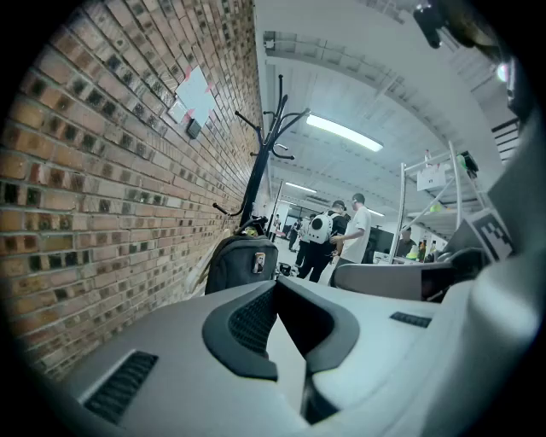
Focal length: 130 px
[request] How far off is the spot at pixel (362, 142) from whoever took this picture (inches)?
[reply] 56.7 inches
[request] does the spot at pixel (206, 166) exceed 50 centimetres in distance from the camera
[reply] yes
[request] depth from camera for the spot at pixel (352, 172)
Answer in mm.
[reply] 3088 millimetres
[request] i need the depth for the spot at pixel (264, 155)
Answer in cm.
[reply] 52.6 centimetres
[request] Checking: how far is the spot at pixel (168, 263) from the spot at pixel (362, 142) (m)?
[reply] 2.471 metres
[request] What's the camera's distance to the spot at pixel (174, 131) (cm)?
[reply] 45.0 centimetres
